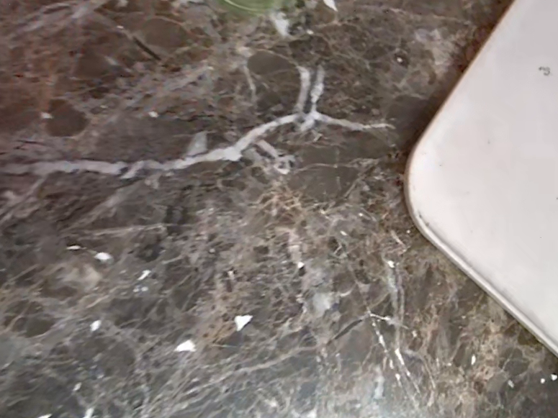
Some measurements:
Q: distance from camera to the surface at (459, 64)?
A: 10.9 inches from the camera.
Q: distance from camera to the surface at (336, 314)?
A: 9.6 inches from the camera.
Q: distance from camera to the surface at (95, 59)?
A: 9.3 inches from the camera.
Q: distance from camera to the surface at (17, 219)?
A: 8.8 inches from the camera.
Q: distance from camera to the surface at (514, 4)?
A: 10.7 inches from the camera.
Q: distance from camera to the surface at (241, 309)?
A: 9.2 inches from the camera.
